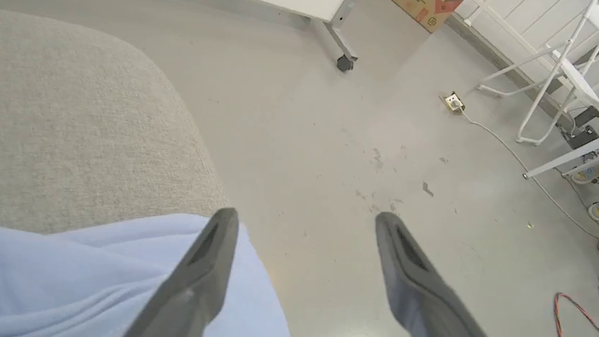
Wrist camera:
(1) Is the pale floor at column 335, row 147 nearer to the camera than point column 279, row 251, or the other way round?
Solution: It's point column 279, row 251.
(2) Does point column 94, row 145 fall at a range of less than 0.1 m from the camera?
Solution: no
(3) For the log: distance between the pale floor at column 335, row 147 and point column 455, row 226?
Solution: Roughly 0.511 m in a straight line.
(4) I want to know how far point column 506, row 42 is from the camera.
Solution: Looks like 2.737 m.
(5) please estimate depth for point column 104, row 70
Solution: Point column 104, row 70 sits about 0.291 m away.
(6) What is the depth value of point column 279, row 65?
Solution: Around 1.149 m.
